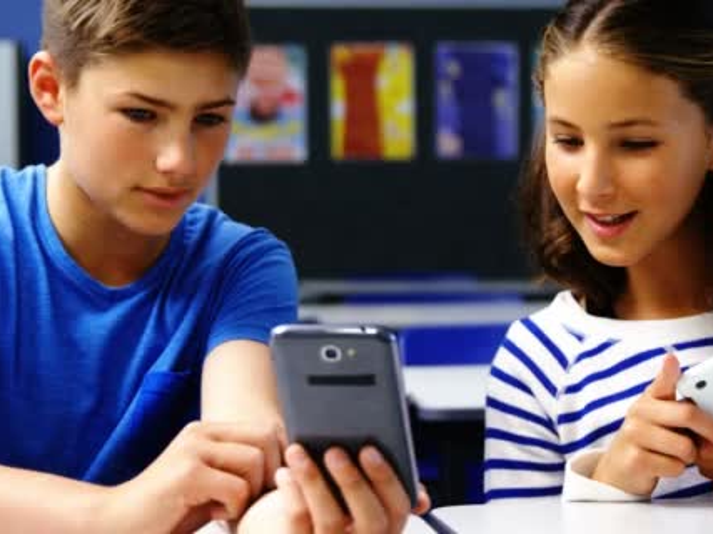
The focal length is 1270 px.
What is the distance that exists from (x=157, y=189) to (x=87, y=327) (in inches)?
8.4

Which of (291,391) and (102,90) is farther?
(102,90)

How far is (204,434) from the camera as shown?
1312 millimetres

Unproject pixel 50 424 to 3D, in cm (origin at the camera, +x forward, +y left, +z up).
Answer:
(159, 38, -20)

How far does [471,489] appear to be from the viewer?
2810 millimetres

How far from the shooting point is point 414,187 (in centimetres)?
596

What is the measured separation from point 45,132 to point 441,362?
2.85m

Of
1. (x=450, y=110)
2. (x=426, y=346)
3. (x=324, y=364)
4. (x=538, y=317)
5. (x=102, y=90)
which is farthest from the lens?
(x=450, y=110)

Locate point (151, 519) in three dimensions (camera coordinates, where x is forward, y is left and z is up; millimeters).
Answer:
(1296, 208, -256)

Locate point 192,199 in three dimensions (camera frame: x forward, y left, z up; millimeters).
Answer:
(1547, 198, 82)

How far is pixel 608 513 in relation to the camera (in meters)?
1.44

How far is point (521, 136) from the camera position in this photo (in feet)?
19.6

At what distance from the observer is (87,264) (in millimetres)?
1661

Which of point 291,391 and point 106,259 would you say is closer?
point 291,391

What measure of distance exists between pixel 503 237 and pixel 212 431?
4.64m

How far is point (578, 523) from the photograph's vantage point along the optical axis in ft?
4.58

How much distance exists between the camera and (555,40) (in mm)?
1698

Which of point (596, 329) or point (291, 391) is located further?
point (596, 329)

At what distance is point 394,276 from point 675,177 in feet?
14.0

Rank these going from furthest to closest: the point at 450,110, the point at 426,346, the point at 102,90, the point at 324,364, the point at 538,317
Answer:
the point at 450,110, the point at 426,346, the point at 538,317, the point at 102,90, the point at 324,364

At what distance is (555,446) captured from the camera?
1.76 metres

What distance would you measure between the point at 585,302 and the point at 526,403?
0.62ft

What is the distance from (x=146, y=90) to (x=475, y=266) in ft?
14.6
